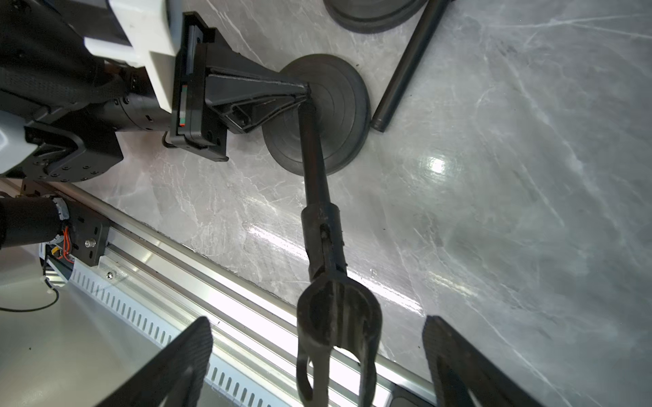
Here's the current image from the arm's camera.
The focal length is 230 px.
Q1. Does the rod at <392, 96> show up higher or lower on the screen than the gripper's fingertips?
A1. In the picture, the rod at <392, 96> appears higher than the gripper's fingertips.

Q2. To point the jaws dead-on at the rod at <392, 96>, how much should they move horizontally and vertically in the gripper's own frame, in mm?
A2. 62 mm to the right and 73 mm up in the gripper's frame.

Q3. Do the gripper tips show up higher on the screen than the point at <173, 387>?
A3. Yes.

